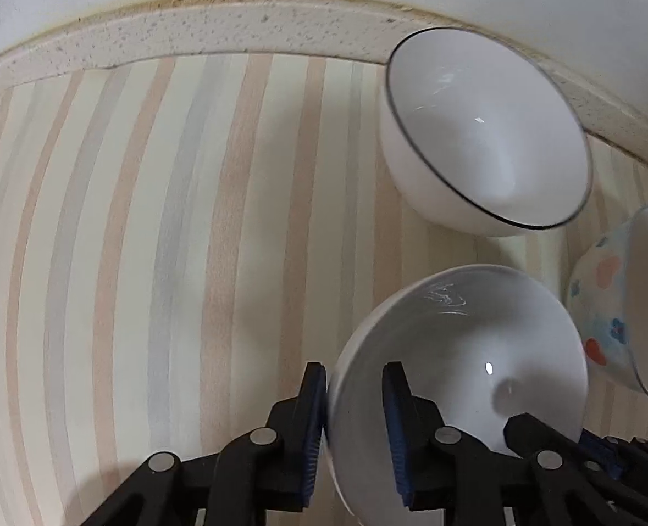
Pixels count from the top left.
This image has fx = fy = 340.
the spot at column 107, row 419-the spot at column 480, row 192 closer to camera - The spot at column 107, row 419
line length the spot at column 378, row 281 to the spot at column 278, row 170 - 0.078 m
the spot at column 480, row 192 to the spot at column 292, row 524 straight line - 0.215 m
